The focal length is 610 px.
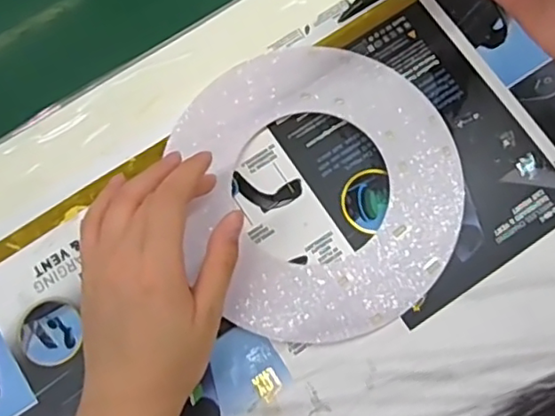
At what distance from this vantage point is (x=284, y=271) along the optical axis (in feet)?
1.278

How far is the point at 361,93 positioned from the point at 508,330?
0.596 feet

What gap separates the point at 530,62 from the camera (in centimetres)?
41.5

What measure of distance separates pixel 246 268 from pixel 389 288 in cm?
9.2

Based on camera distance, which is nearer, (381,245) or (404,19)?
(381,245)

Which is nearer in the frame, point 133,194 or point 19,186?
point 133,194

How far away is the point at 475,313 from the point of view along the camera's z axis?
1.274 feet

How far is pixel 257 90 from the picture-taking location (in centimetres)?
41.5

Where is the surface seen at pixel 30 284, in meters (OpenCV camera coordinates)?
(-0.160, 0.049, 0.404)

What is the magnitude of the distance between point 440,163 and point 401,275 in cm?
7.8

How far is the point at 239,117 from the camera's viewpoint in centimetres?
41.4

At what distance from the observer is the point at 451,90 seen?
16.42 inches

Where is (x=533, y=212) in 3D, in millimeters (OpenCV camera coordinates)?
(168, 3, 396)

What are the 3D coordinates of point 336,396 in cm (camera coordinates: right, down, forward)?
(3.7, 11.7, 37.8)

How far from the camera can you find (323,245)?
0.400 m

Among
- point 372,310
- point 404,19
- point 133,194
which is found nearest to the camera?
point 133,194

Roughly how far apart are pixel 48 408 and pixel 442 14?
0.373 meters

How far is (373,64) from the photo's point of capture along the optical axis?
41.3 centimetres

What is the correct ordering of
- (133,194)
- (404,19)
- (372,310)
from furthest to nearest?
(404,19) > (372,310) > (133,194)

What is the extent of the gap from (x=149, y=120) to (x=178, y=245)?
14.5 centimetres

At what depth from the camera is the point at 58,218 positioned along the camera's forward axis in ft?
1.348

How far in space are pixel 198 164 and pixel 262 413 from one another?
159 mm

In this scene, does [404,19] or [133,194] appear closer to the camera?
[133,194]
